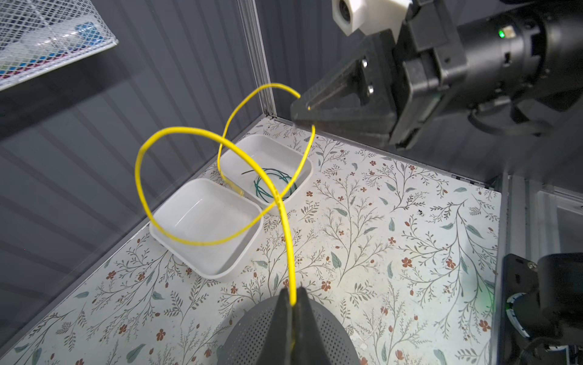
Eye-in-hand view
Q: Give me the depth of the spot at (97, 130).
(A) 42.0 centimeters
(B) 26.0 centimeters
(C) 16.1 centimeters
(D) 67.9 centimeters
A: (A)
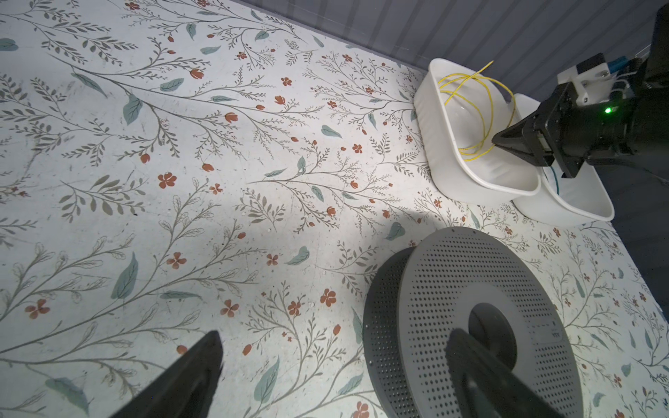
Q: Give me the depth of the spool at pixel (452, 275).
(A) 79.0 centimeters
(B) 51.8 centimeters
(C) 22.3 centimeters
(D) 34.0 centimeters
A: (C)
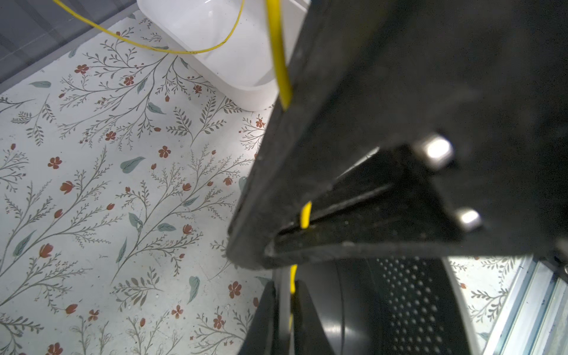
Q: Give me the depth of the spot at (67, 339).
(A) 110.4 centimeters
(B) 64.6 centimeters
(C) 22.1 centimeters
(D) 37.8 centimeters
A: (C)
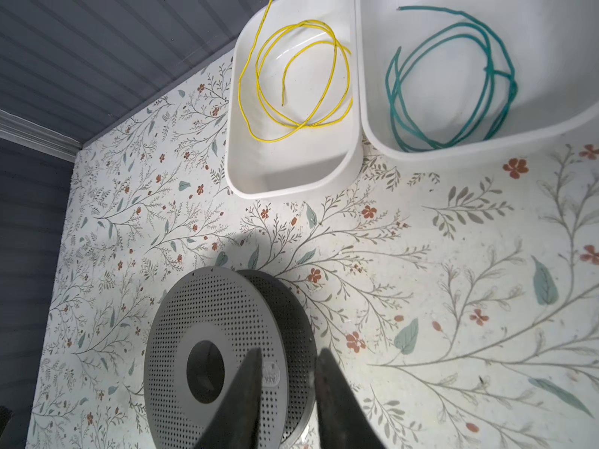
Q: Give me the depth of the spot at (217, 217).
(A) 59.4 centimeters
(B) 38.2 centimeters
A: (B)
